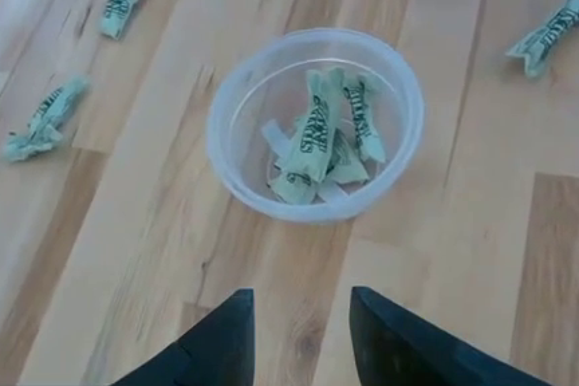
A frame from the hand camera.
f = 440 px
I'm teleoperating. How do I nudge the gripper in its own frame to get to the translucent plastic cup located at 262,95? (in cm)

Left 1.4 centimeters, then up 4.4 centimeters, then forward 16.4 centimeters.

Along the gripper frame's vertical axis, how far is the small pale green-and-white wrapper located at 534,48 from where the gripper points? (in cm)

Up 7.0 centimeters.

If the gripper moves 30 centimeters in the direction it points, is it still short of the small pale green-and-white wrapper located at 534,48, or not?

Nope.

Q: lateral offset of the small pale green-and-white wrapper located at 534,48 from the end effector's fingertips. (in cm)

Right 13.7 centimeters.

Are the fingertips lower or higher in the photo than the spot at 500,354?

Higher.

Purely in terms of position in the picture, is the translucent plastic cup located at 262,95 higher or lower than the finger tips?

Higher.

